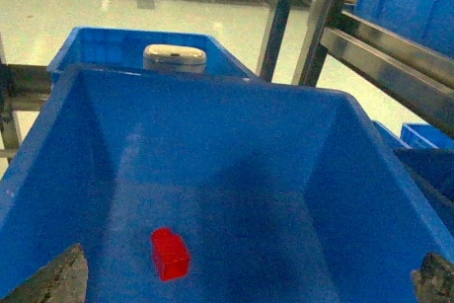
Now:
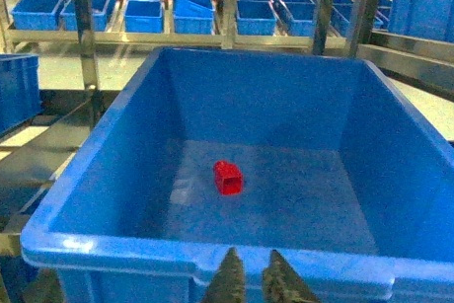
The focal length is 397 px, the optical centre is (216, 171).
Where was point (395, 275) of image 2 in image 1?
out of view
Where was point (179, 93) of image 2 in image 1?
[103, 124]
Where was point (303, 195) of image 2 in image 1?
[265, 275]
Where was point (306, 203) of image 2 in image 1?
[269, 290]
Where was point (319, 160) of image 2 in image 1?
[282, 208]
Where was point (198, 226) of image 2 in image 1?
out of view
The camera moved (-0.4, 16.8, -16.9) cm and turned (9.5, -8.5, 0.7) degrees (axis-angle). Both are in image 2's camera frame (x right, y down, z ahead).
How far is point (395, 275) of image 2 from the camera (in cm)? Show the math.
Match in image 1: out of view, so can't triangulate
Depth ≈ 22.3 cm
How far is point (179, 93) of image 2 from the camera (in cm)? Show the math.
Match in image 1: (103, 124)
Lens distortion: small
With the camera's turn undone = (103, 124) rotated by (-9.5, 8.5, -0.7) degrees = (165, 192)
Disparity in y = 192 − 93 = 99 px
Pixels from centre = 192 − 171 = 21 px
Depth = (focal length × move down − pixels from centre × move ahead) / disparity = (397 × 16.8 − 21 × (-16.9)) / 99 = (6669.6 − (-354.9)) / 99 = 7024.5 / 99 = 71.0 cm
